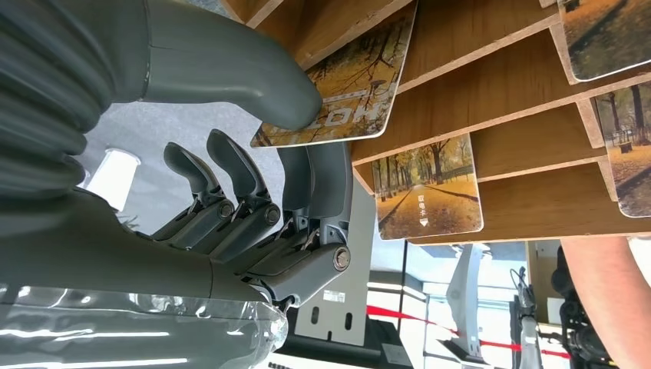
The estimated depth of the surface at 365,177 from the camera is 22 cm.
